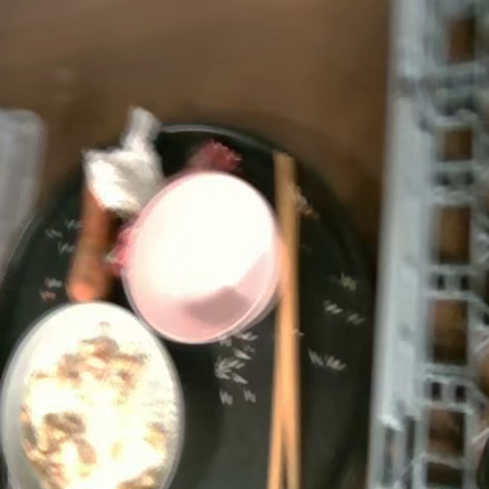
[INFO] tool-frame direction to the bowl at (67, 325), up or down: Down.
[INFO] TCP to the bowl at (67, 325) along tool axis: 11.9 inches.
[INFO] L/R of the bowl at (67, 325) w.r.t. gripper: Left.
